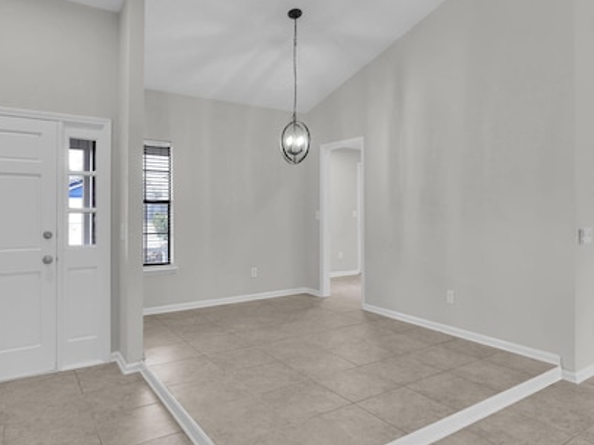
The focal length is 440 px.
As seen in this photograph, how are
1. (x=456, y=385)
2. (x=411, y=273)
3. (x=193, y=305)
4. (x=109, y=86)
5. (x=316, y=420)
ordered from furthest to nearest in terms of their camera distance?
1. (x=193, y=305)
2. (x=411, y=273)
3. (x=109, y=86)
4. (x=456, y=385)
5. (x=316, y=420)

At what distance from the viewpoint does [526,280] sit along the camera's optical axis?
3754 millimetres

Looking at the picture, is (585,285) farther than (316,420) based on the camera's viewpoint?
Yes

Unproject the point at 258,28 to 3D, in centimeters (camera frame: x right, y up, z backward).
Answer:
(-39, 198, -445)

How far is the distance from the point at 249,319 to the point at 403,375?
2229mm

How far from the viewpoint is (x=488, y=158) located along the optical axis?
401 cm

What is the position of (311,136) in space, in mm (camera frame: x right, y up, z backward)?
(223, 1272, -6407)

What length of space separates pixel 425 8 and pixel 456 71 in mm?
778

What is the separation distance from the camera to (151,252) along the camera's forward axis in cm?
563

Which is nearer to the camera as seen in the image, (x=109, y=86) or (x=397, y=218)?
(x=109, y=86)

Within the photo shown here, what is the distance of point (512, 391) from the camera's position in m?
3.08

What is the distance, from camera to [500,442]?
256 centimetres

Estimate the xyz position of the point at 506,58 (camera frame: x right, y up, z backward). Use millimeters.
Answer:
(1874, 1471, -3828)

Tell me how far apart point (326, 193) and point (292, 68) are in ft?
6.06

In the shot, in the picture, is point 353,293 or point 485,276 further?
point 353,293

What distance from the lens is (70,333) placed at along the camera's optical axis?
12.4ft

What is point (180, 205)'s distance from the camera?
5.66 meters

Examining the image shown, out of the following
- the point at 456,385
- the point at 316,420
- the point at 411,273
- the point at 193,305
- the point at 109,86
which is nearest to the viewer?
the point at 316,420

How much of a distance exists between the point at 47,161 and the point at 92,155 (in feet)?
1.16

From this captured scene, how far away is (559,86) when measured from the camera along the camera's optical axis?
3440 millimetres

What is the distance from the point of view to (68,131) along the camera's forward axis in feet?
12.4

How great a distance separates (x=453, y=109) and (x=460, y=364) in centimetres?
242

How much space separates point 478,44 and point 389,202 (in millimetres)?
1892
